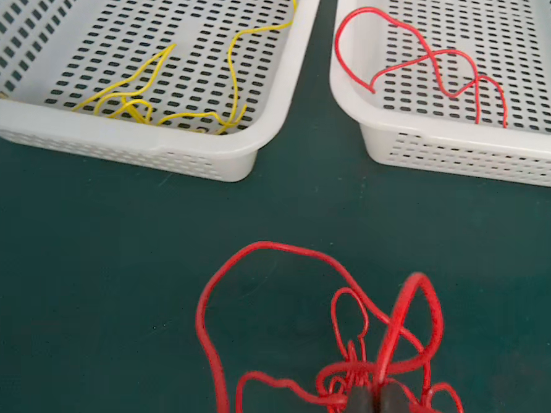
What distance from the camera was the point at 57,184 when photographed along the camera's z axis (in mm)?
362

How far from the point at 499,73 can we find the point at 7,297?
43.8 centimetres

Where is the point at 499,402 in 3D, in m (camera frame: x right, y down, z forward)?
(0.152, 0.125, 0.263)

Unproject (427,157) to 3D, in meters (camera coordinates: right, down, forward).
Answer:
(0.120, -0.036, 0.308)

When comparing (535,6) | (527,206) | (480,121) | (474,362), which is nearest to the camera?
(474,362)

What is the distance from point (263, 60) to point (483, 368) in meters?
0.312

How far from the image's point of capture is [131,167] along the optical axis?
36.4 centimetres

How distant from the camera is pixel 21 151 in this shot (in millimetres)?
377

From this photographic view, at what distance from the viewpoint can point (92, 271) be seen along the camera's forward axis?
33.0 cm

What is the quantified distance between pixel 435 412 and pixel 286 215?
0.169m

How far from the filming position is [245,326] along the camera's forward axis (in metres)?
0.303

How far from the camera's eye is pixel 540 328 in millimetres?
280

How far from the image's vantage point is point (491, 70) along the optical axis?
0.380 meters

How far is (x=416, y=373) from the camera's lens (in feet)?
0.909

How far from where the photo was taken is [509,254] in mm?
305

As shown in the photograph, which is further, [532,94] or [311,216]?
[532,94]

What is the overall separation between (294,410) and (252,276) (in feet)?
0.294

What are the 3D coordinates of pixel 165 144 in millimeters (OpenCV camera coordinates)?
(-57, -33, 248)

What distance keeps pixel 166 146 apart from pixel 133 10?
0.810 ft

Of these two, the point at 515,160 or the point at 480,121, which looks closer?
the point at 515,160

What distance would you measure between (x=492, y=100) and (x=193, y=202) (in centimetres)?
28.4

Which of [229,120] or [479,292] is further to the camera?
[229,120]

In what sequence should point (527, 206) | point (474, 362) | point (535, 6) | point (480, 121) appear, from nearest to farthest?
1. point (474, 362)
2. point (527, 206)
3. point (480, 121)
4. point (535, 6)
